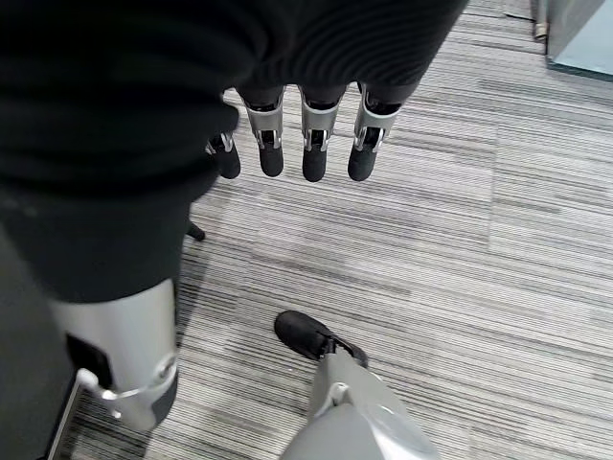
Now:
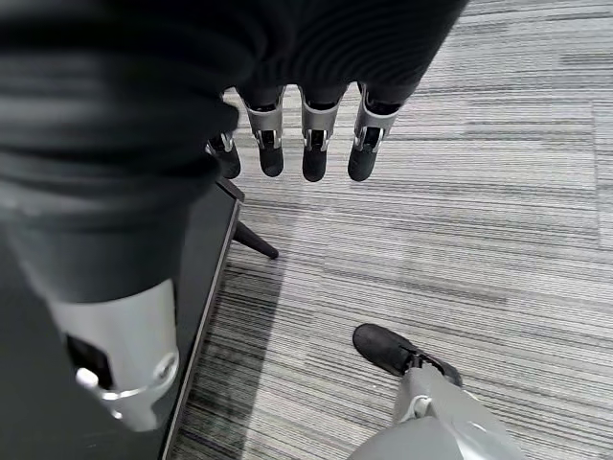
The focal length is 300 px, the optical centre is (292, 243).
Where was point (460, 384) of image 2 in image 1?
[366, 366]
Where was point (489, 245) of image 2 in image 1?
[402, 243]
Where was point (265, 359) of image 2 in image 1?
[182, 345]
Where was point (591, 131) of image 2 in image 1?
[493, 151]
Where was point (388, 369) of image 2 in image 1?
[304, 353]
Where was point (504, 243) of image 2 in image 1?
[413, 242]
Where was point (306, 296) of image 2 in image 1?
[231, 281]
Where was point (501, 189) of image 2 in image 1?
[416, 193]
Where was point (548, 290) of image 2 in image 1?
[444, 286]
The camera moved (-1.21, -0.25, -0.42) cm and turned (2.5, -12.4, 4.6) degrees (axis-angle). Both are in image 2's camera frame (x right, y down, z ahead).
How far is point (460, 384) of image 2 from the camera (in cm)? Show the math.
In image 1: (366, 366)
Lens distortion: small
Corrected for the turn = (366, 366) rotated by (-2.5, 12.4, -4.6) degrees = (454, 383)
Shift in x = 454 - 460 = -6 px, too small to triangulate
Estimated depth ≈ 50.6 cm
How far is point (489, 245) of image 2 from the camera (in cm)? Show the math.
In image 1: (402, 243)
Lens distortion: small
Corrected for the turn = (402, 243) rotated by (-2.5, 12.4, -4.6) degrees = (484, 244)
Shift in x = 484 - 489 = -5 px, too small to triangulate
Estimated depth ≈ 55.8 cm
